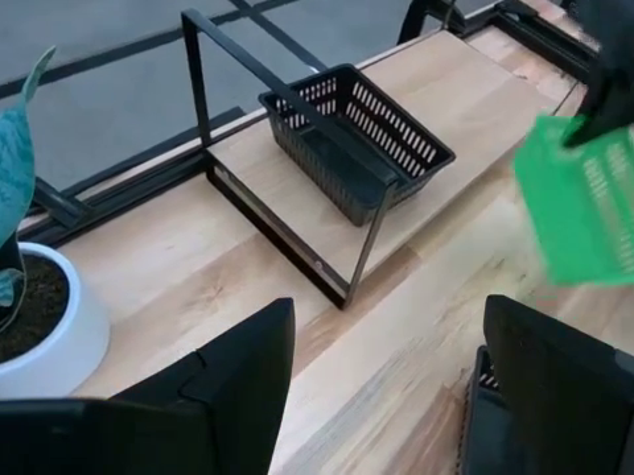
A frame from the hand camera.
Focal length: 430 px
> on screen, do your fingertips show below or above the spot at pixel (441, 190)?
below
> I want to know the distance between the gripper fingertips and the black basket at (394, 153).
0.358 m
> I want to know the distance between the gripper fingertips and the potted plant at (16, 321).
0.282 m
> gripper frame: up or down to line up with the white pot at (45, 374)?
down
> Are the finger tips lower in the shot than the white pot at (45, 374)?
no
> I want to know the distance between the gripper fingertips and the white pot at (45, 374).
0.279 m
